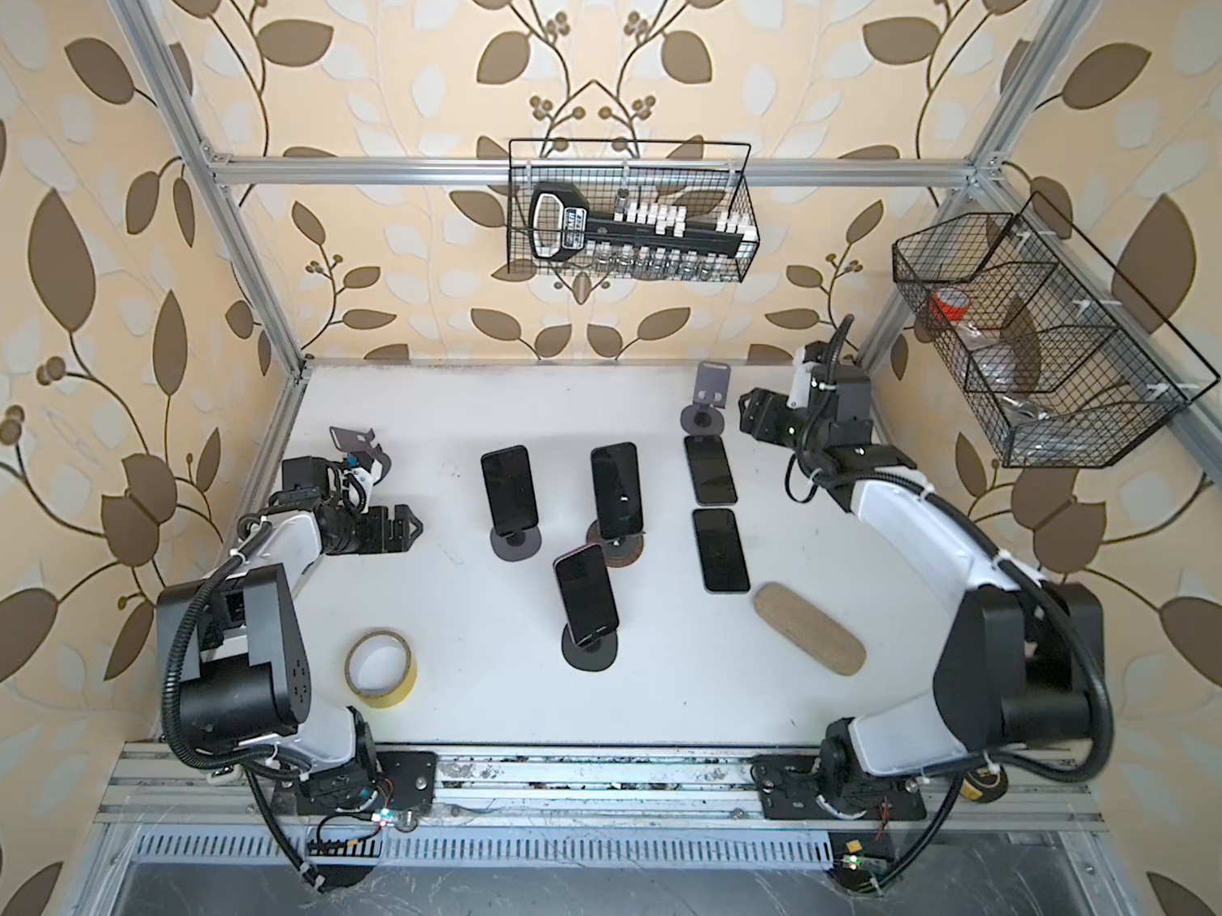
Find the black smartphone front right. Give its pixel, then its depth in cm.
(711, 472), 105.8 cm
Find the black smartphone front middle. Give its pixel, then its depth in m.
(585, 590), 0.784 m
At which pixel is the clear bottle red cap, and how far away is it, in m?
(948, 306), 0.894 m
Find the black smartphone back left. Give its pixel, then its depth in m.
(510, 471), 0.875 m
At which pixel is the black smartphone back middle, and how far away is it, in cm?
(613, 466), 88.0 cm
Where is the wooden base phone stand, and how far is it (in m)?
(622, 552), 0.964 m
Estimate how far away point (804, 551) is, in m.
0.961
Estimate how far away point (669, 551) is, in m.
0.962
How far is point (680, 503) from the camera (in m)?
1.019
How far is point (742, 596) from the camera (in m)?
0.911
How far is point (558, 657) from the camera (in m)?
0.862
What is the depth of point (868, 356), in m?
1.216
